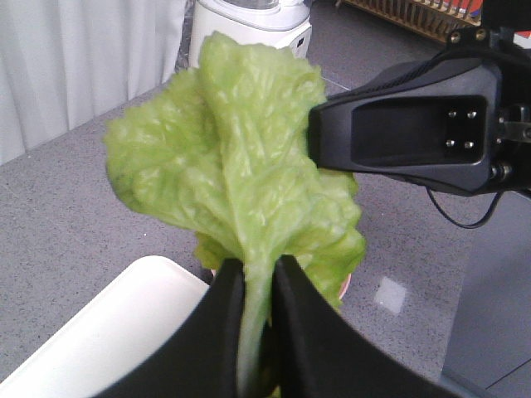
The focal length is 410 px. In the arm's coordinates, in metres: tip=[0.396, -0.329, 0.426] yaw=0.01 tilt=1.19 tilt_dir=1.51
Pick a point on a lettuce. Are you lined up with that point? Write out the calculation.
Lettuce: pixel (241, 157)
Spot straight below the gripper: (255, 283)
Error right in the picture ≈ -0.010 m
Error up in the picture ≈ 0.027 m
Picture right, in the arm's axes = (cos(yaw), sin(yaw)) = (cos(0.01), sin(0.01)) = (1.000, 0.010)
Picture up, in the arm's axes = (-sin(yaw), cos(yaw)) = (-0.010, 1.000)
Move = error right * picture right + error up * picture up = -0.010 * (1.000, 0.010) + 0.027 * (-0.010, 1.000) = (-0.010, 0.027) m
Goal = tip + move = (0.396, -0.329) + (-0.010, 0.027) = (0.386, -0.302) m
Length of the move = sqrt((-0.010)^2 + 0.027^2) = 0.029 m
Lined up (within 0.02 m)? 0.029 >= 0.02, so no
